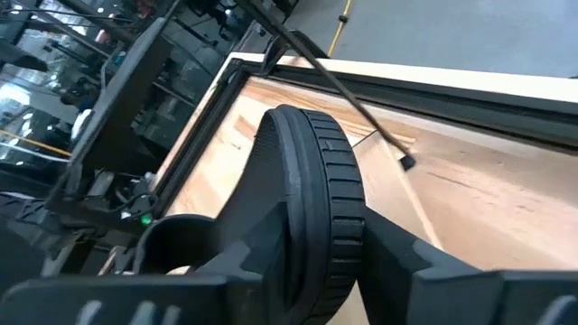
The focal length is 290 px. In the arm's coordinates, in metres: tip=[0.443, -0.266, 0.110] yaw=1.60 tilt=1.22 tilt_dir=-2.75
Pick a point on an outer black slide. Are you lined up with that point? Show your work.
Outer black slide: at (302, 217)
Going straight down, the gripper lands at: (449, 286)
Offset right in the image ≈ 0.009 m (measured in the arm's xy plane; from this camera angle, the point appears left of the landing spot)
Offset up in the image ≈ -0.013 m (measured in the arm's xy plane; from this camera angle, the point appears above the landing spot)
Image right, in the arm's axes = (cos(yaw), sin(yaw)) = (cos(1.60), sin(1.60)) = (-0.029, 1.000)
Image up, in the arm's axes = (-sin(yaw), cos(yaw)) = (-1.000, -0.029)
Move = offset right × image right + offset up × image up = 0.009 × (-0.029, 1.000) + (-0.013) × (-1.000, -0.029) = (0.013, 0.009) m
New position = tip + move = (0.443, -0.266) + (0.013, 0.009) = (0.456, -0.257) m
Length of the move = √(0.013² + 0.009²) = 0.016 m
Lined up (within 0.02 m)? 0.016 < 0.02, so yes
